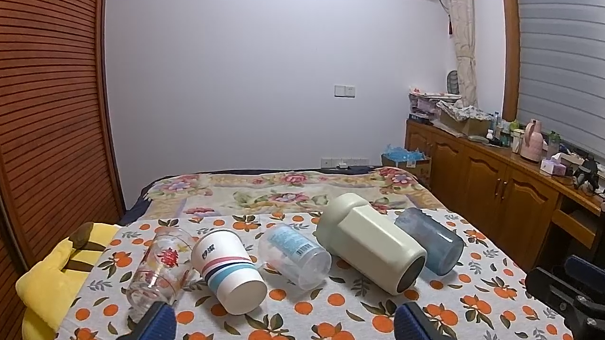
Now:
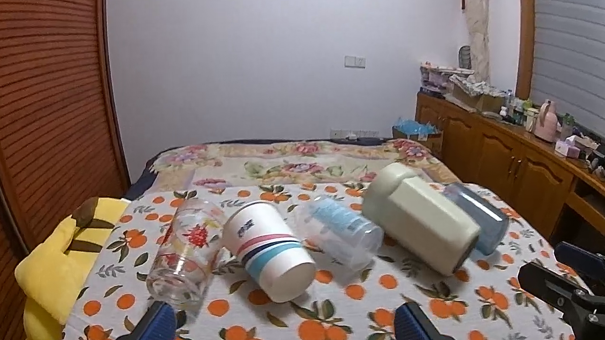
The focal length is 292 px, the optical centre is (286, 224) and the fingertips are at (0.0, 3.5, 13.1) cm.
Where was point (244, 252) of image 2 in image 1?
[206, 272]
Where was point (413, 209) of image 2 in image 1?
[359, 234]
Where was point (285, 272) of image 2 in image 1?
[235, 289]
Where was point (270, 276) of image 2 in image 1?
[224, 291]
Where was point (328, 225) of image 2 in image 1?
[282, 250]
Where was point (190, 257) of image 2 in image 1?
[162, 275]
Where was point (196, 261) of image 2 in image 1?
[167, 278]
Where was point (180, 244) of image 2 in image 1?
[155, 264]
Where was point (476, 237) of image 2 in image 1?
[420, 259]
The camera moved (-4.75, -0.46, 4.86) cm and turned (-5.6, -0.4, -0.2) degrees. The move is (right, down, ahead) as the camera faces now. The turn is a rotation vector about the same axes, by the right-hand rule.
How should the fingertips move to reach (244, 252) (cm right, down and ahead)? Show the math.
Match in image 1: (206, 272)
Lens distortion: too large to triangulate
Estimated depth ~ 26.8 cm
Right of the camera = (x - centre x) * depth / focal length = (244 - 286) * 26.8 / 292 = -3.9 cm
Down from the camera = (y - centre y) * depth / focal length = (252 - 224) * 26.8 / 292 = 2.6 cm
Offset = (right, down, depth) - fingertips = (-3.9, 2.6, 26.8) - (0.0, 3.5, 13.1) = (-3.9, -0.9, 13.7) cm
Between the fingers? no
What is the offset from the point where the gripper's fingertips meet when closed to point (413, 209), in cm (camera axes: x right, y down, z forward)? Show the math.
Match in image 1: (359, 234)
Lens distortion: too large to triangulate
Estimated depth ~ 29.7 cm
Right of the camera ~ 13.9 cm
Down from the camera ~ -1.7 cm
Offset = (right, down, depth) - fingertips = (13.9, -1.7, 29.7) - (0.0, 3.5, 13.1) = (13.9, -5.2, 16.6) cm
Between the fingers? no
